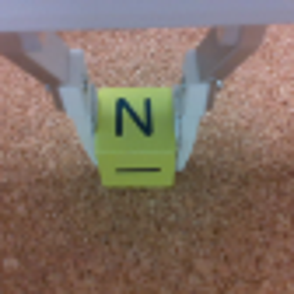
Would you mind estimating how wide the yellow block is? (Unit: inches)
1.4
